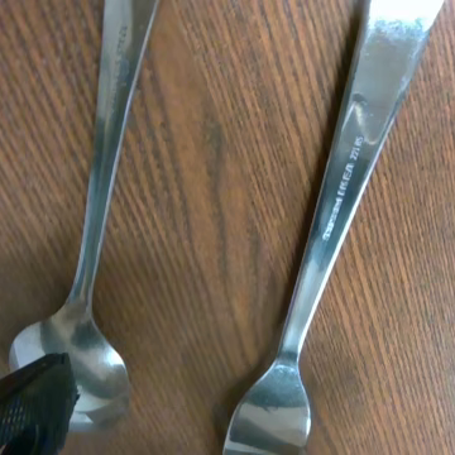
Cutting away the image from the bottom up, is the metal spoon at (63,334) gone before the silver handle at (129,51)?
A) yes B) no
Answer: A
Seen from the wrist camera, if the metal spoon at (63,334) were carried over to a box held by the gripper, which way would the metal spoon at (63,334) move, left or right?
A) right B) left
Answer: A
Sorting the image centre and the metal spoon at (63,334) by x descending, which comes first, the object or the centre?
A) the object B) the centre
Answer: B
